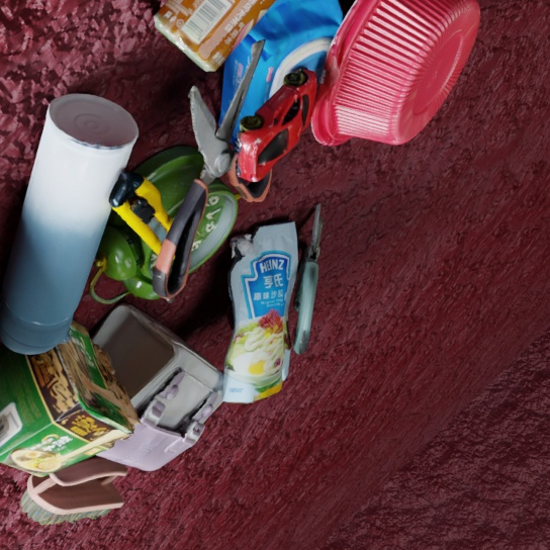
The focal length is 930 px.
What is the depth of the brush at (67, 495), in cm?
104.6
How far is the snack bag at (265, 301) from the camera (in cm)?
99.9
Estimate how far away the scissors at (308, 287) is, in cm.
104.9
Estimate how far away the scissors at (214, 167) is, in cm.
71.0
